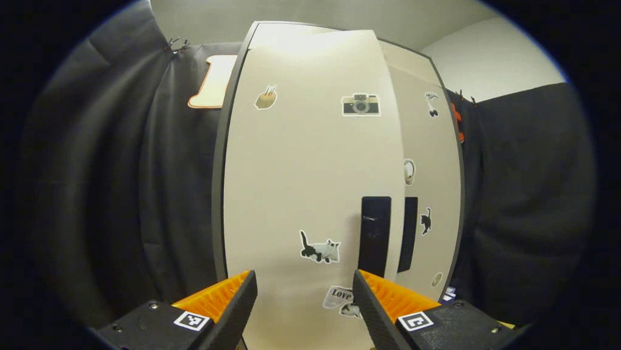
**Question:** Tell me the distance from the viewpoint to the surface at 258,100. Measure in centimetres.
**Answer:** Roughly 27.8cm.

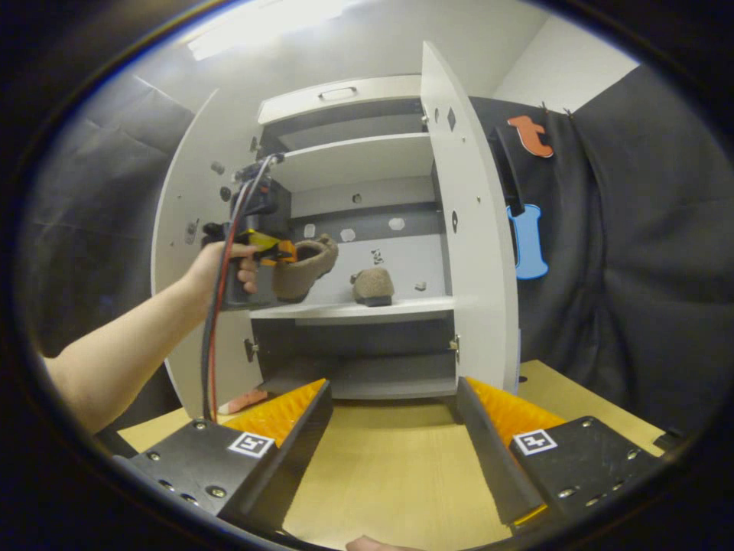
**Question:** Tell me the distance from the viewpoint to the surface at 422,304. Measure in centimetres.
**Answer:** Roughly 43.9cm.

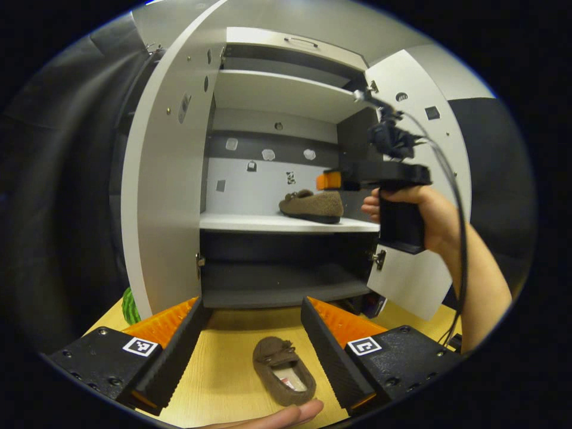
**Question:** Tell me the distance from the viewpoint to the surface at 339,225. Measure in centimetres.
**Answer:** Roughly 42.7cm.

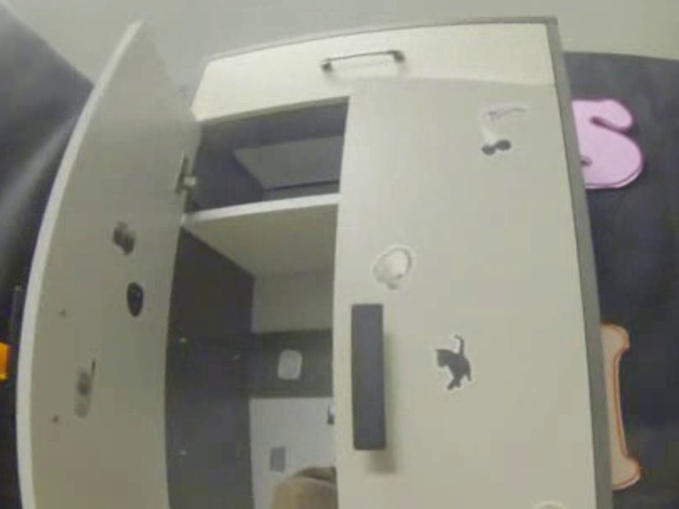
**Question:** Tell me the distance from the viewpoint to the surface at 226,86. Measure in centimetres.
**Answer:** Roughly 75.2cm.

